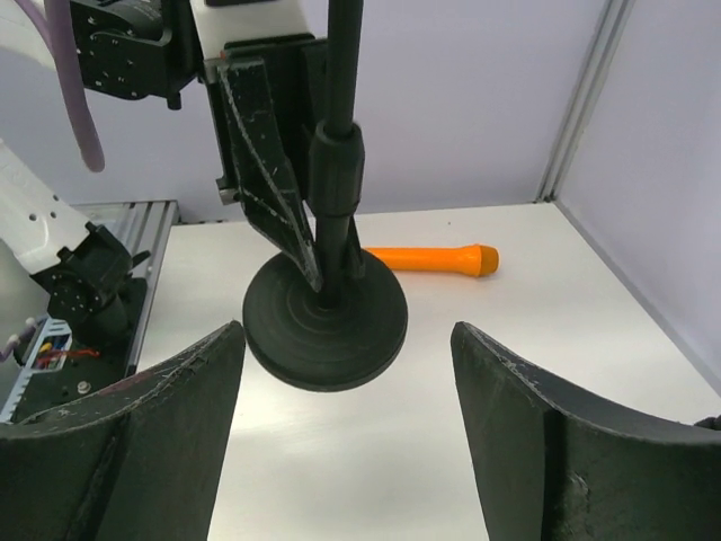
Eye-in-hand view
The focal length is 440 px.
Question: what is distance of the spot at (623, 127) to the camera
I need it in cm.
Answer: 70.4 centimeters

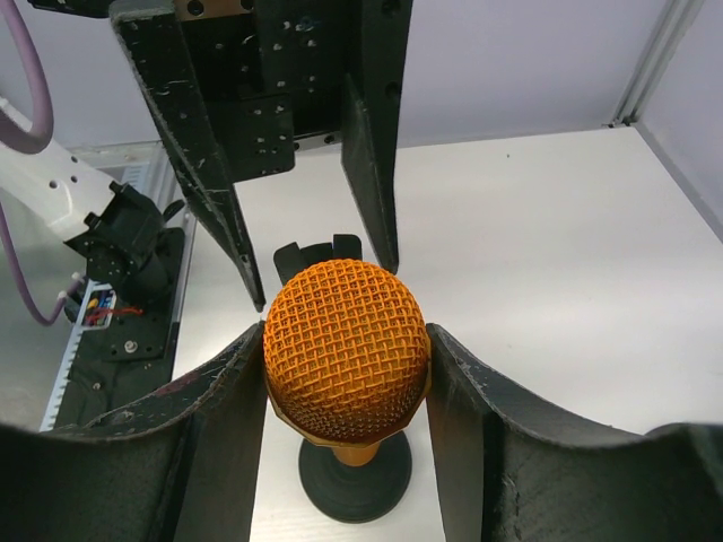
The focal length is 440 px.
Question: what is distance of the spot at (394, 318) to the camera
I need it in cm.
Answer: 10.5 centimeters

